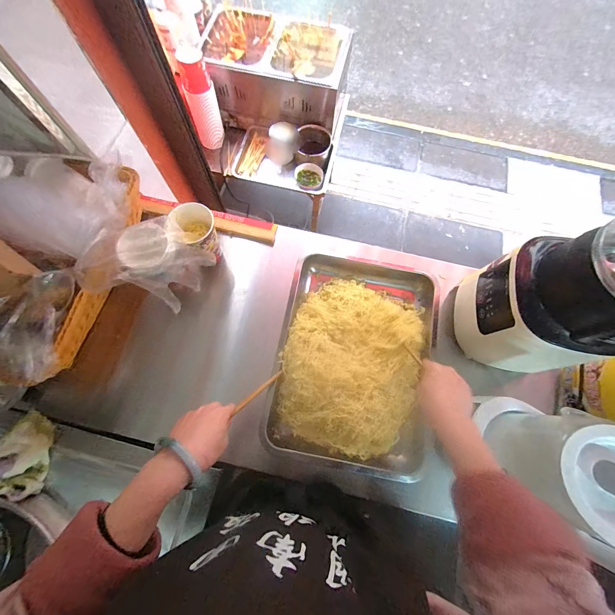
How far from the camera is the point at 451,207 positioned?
5.626 ft

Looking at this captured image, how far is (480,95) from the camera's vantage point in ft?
6.675

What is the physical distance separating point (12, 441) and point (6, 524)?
1.015 ft

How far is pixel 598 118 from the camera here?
6.166ft

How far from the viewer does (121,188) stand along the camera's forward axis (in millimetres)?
552

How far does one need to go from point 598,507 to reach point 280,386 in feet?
1.398

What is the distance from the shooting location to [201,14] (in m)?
1.052

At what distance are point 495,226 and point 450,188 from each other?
0.339m

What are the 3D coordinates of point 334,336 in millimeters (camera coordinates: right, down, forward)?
(50, 54, 537)

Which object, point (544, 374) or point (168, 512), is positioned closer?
point (168, 512)

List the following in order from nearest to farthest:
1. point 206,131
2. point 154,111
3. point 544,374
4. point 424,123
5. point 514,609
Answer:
1. point 514,609
2. point 544,374
3. point 154,111
4. point 206,131
5. point 424,123

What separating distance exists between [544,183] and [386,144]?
95.5 cm

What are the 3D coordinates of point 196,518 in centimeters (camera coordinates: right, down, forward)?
(-18.8, 35.7, 48.9)

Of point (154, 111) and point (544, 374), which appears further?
point (154, 111)

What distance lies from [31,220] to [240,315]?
1.565 m

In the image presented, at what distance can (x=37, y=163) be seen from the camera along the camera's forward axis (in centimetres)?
54.4

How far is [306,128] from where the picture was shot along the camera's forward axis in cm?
108.5

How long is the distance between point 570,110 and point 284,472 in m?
2.815

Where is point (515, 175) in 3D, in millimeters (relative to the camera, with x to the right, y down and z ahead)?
(1265, -802, 1757)

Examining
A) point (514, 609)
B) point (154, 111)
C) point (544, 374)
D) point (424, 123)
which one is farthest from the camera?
point (424, 123)

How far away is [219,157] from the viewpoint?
45.13 inches

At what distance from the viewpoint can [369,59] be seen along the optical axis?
1987 millimetres

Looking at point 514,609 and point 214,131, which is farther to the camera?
point 214,131
